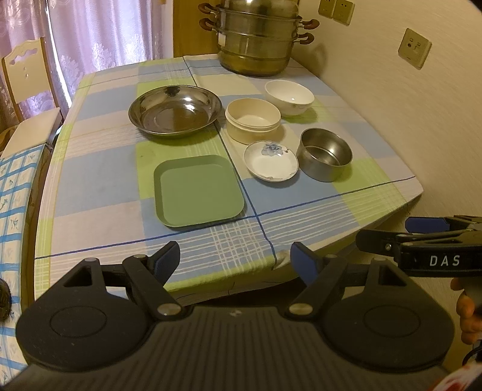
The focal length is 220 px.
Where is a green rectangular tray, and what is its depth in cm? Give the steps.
Position in the image: (198, 189)
Endpoints: (154, 196), (238, 184)
Size in the image = √((238 − 154)² + (196 − 184)²) = 85 px
Physical size ≈ 14.6 cm
Depth = focal length × physical size ÷ size in the image = 220 × 14.6 ÷ 85 = 37.8 cm
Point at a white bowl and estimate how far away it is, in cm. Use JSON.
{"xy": [282, 93], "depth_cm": 54.9}
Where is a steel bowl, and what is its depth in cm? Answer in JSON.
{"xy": [169, 110], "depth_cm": 51.1}
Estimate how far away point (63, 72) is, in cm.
115.0
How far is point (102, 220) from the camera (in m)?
0.322
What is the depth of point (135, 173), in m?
0.389
